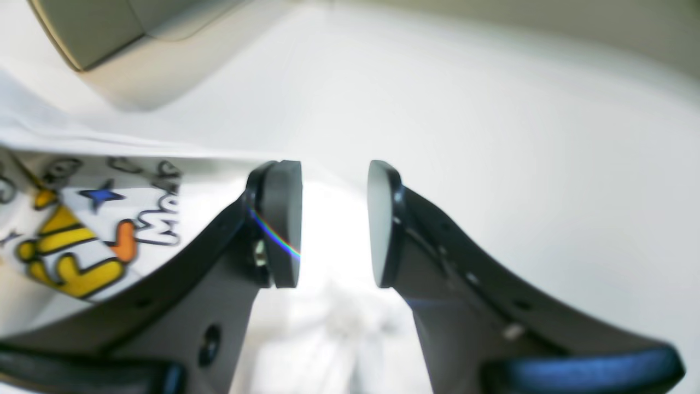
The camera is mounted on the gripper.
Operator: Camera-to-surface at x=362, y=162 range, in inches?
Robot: 9.3
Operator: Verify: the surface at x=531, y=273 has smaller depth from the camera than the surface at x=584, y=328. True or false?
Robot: False.
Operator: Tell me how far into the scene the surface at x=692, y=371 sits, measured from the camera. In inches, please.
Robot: 6.1
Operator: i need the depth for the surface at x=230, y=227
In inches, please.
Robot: 3.2
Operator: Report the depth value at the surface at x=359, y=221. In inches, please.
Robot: 8.4
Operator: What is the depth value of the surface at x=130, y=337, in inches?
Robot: 1.8
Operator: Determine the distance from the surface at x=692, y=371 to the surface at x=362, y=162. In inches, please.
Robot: 8.8
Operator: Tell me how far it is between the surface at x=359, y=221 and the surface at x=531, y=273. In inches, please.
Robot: 4.5
